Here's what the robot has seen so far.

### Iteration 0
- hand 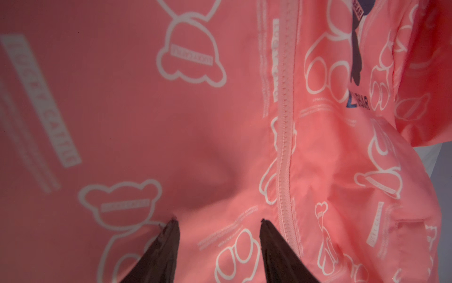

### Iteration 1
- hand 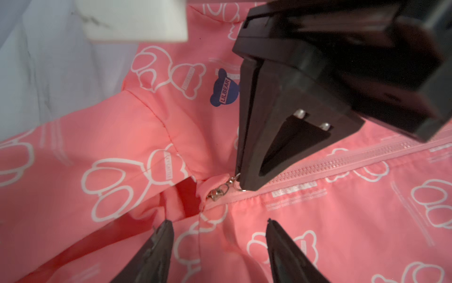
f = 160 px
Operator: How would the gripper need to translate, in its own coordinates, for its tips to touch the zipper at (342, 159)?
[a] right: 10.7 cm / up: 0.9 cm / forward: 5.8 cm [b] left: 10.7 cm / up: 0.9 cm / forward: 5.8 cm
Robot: a
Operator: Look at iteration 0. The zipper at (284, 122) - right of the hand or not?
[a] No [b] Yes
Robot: b
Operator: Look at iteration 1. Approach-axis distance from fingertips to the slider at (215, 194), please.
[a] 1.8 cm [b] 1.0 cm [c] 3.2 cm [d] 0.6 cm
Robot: c
